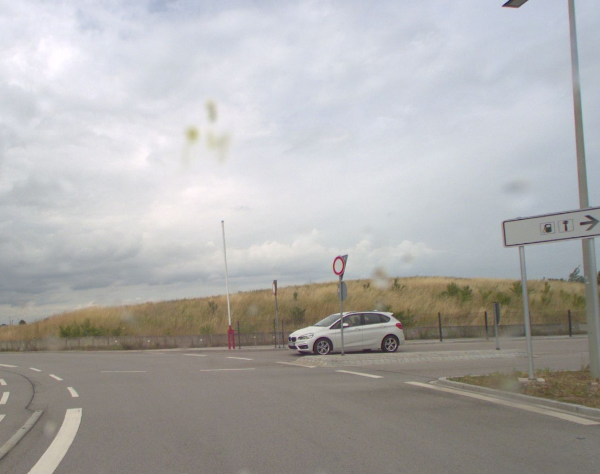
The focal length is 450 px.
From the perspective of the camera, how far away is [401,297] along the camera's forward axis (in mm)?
40198

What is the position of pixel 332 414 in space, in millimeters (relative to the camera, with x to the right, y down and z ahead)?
(453, 2612, 6661)

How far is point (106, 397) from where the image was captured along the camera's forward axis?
783cm

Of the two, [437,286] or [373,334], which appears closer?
[373,334]

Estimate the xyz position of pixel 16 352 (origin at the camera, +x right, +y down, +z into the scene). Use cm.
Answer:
(-1842, 714, 2536)

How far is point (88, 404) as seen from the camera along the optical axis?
283 inches

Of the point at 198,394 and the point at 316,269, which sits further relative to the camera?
the point at 316,269

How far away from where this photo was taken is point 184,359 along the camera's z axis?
16025 mm

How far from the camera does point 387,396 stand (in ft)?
26.5

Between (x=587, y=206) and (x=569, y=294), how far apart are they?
43.9 m

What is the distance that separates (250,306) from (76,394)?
74.6 feet

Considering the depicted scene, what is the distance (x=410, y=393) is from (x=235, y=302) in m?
28.0

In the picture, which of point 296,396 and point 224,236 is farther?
point 224,236

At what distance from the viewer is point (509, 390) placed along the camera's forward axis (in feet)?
27.3

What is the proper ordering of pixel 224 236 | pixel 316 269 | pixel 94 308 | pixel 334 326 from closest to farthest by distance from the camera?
pixel 316 269 < pixel 334 326 < pixel 224 236 < pixel 94 308

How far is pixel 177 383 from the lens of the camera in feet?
31.3

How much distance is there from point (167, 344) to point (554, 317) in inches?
1217

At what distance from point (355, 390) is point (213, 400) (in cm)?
276

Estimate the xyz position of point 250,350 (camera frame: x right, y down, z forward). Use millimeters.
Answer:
(-2280, 4950, 19490)

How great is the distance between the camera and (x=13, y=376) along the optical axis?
1152 cm

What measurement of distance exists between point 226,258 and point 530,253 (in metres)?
13.3

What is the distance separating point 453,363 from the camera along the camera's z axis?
1360cm

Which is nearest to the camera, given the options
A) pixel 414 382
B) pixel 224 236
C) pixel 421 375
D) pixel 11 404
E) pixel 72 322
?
pixel 11 404
